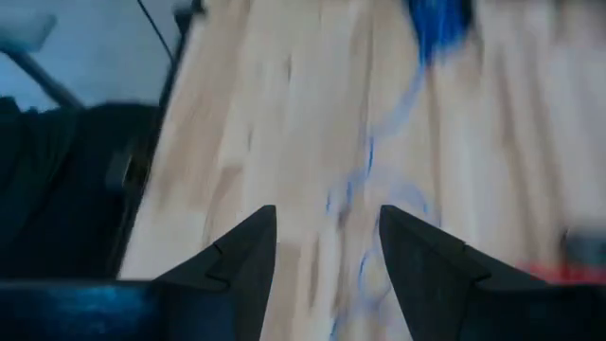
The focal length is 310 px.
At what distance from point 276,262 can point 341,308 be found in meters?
0.098

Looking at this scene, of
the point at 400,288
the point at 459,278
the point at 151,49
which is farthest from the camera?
the point at 151,49

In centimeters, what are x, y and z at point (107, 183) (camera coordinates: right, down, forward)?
(-25.4, 2.0, 39.6)

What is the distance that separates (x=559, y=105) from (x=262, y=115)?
445 millimetres

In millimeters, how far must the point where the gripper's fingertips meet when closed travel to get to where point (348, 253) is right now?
304

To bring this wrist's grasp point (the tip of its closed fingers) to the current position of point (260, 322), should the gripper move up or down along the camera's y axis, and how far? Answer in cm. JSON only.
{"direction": "down", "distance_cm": 2.2}

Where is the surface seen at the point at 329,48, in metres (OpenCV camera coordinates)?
(0.046, -0.197, 0.503)

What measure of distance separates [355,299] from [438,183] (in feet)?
0.632

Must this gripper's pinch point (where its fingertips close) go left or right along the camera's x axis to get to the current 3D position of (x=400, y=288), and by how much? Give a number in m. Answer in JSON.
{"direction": "right", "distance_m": 0.018}

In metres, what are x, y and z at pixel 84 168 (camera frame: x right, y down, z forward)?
(-0.379, 0.000, 0.528)

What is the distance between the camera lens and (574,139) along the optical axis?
43.4 centimetres

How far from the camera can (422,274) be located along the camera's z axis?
76mm

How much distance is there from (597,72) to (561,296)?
24.52 inches

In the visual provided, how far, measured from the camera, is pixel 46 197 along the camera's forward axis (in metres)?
0.513

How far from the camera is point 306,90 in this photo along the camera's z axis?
47.9 centimetres

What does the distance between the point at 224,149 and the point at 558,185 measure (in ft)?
1.537

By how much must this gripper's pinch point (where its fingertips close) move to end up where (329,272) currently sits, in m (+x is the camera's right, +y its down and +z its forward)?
(0.025, 0.114, 0.279)

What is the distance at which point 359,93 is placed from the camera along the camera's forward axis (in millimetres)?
473

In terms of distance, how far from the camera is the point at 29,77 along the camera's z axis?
0.716m

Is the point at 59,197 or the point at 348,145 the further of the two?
the point at 59,197

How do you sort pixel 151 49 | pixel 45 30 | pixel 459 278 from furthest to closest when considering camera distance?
pixel 151 49
pixel 45 30
pixel 459 278

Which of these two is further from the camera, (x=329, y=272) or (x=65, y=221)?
(x=65, y=221)

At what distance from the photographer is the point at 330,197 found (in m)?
0.421

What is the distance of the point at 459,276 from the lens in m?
0.062

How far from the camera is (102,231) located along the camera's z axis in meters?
0.480

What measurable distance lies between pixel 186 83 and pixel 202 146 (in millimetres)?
117

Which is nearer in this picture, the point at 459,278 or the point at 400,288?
the point at 459,278
